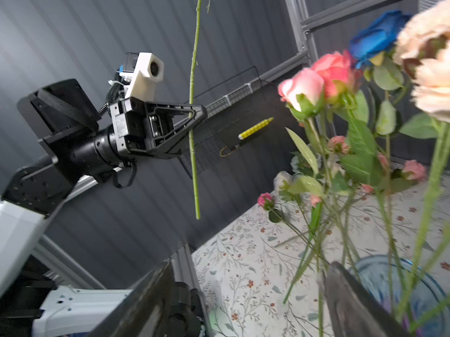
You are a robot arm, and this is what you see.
Question: Estimate from the photo: is the pink rose near (306, 84) more than 15 cm from the gripper's fingertips in a straight line? Answer yes or no.
Answer: Yes.

Question: Avoiding the vase near (437, 332): gripper up or down in frame?
Answer: Up.

Question: OK, so which way does the vase near (437, 332) need to be slid to line up with the gripper, left or right in this view?
Answer: Left.

